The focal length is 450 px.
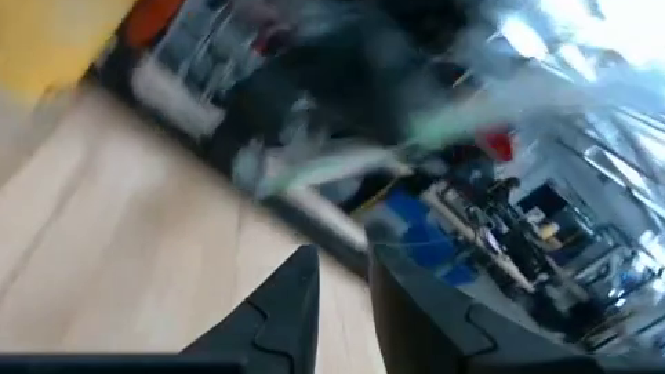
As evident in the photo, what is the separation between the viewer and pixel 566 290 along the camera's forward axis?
5017 millimetres

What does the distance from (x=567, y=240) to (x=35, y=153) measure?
17.668 feet

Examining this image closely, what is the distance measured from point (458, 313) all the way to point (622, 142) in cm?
554.5

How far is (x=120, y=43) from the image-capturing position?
0.527 metres

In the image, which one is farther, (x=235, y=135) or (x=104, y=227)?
(x=235, y=135)

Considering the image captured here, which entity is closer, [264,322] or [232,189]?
[264,322]

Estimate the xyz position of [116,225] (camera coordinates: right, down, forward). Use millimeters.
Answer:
(-207, 37, 411)

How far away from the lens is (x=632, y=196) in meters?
4.783

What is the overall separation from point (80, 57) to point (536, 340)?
443 mm

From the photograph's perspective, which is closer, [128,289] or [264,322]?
[264,322]

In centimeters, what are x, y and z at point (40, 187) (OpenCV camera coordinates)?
(-25.6, 0.0, 37.1)

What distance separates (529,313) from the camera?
5129mm

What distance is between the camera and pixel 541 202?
500.8cm

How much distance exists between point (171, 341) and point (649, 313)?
18.809ft

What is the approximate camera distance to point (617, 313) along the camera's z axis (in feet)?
16.088

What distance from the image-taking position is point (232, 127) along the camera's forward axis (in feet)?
2.025

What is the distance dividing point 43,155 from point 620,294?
5681 millimetres

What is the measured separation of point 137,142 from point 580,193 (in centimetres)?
522.2

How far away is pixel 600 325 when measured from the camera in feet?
16.245

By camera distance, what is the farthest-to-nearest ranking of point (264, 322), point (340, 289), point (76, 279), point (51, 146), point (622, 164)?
point (622, 164), point (340, 289), point (51, 146), point (76, 279), point (264, 322)

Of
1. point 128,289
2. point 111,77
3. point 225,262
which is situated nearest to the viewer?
point 128,289

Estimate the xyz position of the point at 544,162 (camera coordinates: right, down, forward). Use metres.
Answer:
(2.282, -0.271, 4.996)

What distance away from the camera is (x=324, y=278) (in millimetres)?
668
